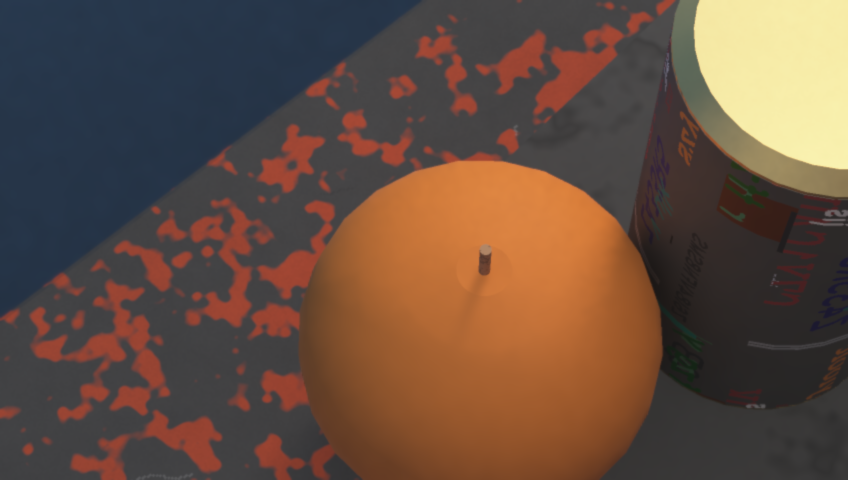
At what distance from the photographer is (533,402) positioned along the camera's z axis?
1.366 ft

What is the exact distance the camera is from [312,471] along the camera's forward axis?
483 mm

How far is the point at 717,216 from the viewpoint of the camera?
16.04 inches

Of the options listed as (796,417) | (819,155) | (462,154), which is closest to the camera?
(819,155)

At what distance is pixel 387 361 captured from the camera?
0.419 m

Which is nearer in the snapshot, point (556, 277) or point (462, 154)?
point (556, 277)

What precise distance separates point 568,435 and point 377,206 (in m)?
0.067

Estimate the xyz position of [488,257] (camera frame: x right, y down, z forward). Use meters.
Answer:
(0.013, 0.004, 0.412)

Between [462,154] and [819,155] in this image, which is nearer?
[819,155]

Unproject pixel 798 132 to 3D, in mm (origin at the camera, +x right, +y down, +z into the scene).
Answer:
(73, -21, 383)

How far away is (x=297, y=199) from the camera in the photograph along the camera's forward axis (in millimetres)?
515

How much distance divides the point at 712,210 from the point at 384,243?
0.072 m

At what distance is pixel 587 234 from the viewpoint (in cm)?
43.1

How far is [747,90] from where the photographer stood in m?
0.387

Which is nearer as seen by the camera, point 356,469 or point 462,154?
point 356,469

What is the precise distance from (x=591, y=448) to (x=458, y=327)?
0.041 m

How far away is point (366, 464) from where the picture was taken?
1.425ft

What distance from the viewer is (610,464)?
17.45 inches

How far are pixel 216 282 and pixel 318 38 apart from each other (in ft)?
2.504

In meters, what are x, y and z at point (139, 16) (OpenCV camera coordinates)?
(-0.156, -0.123, 1.084)

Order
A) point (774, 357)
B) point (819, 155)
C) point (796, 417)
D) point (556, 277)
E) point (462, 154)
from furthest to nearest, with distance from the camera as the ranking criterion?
point (462, 154) → point (796, 417) → point (774, 357) → point (556, 277) → point (819, 155)

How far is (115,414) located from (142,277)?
3.8 cm

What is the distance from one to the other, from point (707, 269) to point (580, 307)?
0.030 metres
